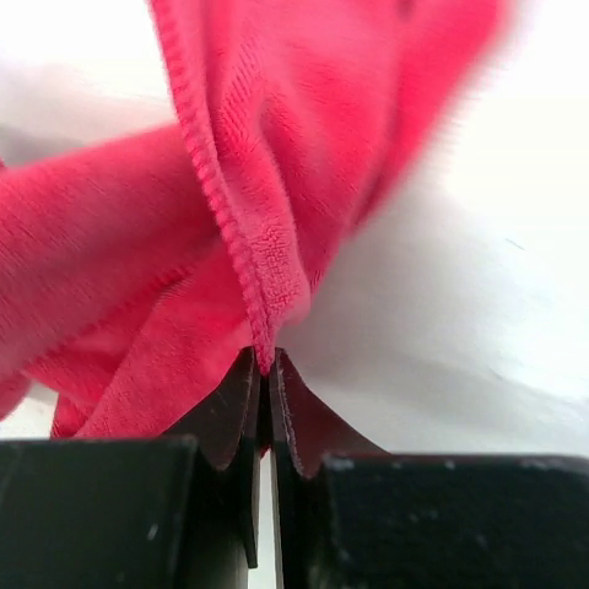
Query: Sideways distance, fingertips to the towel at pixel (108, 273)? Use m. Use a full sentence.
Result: Measured sideways from the fingers, the position of the towel at pixel (108, 273) is 0.053 m to the left.
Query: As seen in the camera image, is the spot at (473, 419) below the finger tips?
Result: Yes.
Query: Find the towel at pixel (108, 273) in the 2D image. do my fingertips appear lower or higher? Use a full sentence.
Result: The fingertips are lower in the 2D image.
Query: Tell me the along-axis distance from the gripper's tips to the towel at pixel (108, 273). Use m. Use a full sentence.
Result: Moving straight along its axis, the tool tip reaches the level of the towel at pixel (108, 273) after 0.029 m.
